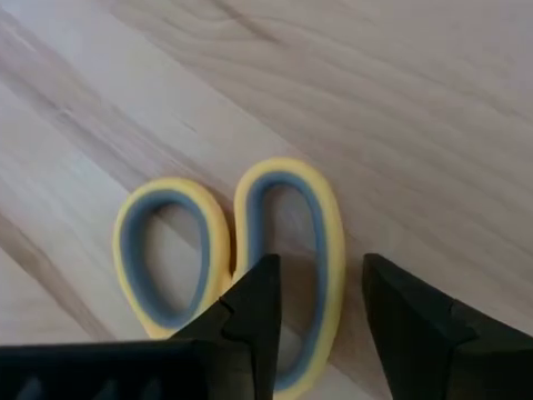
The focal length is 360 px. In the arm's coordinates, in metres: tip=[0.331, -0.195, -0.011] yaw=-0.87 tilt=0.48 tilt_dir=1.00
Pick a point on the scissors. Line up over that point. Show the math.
Scissors: at (243, 236)
Going straight down, the gripper lands at: (322, 266)
Gap right in the picture ≈ -0.021 m
Gap up in the picture ≈ 0.009 m
Picture right, in the arm's axes = (cos(yaw), sin(yaw)) = (cos(-0.87), sin(-0.87)) = (0.645, -0.764)
Picture up, in the arm's axes = (-sin(yaw), cos(yaw)) = (0.764, 0.645)
Move = gap right × picture right + gap up × picture up = -0.021 × (0.645, -0.764) + 0.009 × (0.764, 0.645) = (-0.007, 0.022) m
New position = tip + move = (0.331, -0.195) + (-0.007, 0.022) = (0.324, -0.173) m
Distance to move = √((-0.007)² + 0.022²) = 0.023 m
Lined up to begin with (within 0.02 m)? 0.023 ≥ 0.02, so no
